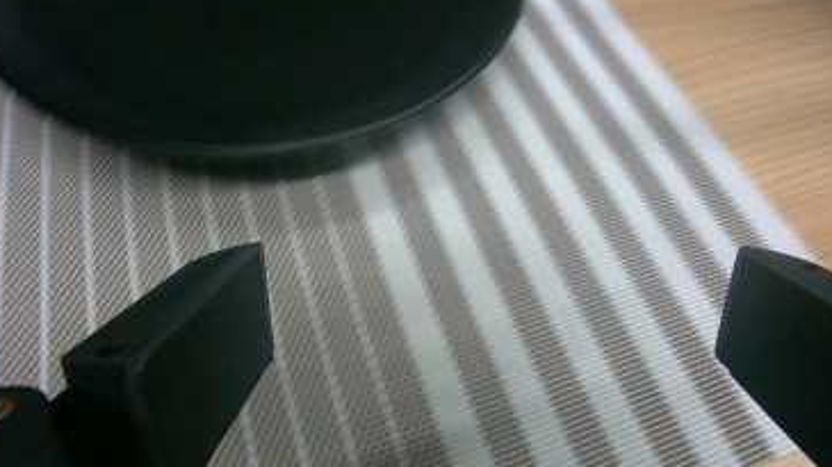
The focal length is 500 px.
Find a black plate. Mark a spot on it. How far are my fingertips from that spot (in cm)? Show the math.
Where the fingertips would meet: at (491, 281), depth ~ 11.4 cm
Black plate: at (251, 67), depth ~ 19.7 cm
Ahead = object depth - fingertip depth = 19.7 - 11.4 = 8.3 cm
Right of the fingertips ~ -8.8 cm
Down from the fingertips ~ -8.0 cm
Total distance = sqrt(ahead**2 + right**2 + down**2) = sqrt(8.3**2 + (-8.8)**2 + (-8.0)**2) = 14.5 cm
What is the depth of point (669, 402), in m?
0.150
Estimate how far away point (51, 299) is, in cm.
15.1
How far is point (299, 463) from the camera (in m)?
0.134
